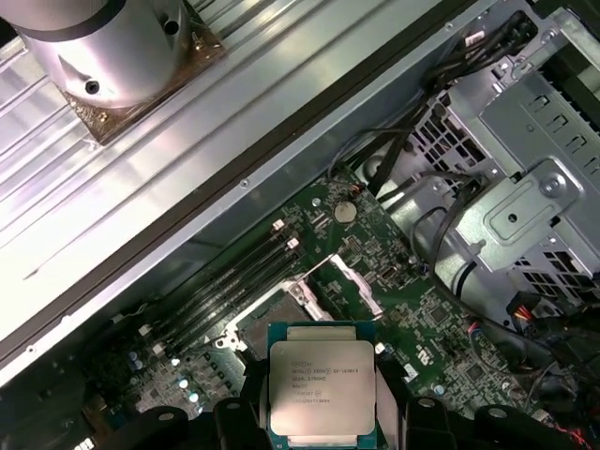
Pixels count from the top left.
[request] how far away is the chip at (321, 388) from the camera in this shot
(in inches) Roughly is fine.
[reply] 6in
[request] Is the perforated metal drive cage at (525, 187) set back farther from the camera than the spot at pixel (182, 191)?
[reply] no
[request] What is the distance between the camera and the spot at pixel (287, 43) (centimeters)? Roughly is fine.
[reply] 38cm
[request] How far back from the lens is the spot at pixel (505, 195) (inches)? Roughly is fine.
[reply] 10in
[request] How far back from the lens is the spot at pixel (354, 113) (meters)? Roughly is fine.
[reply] 0.20m
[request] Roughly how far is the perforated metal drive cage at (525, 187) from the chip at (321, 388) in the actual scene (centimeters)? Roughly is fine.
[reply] 20cm
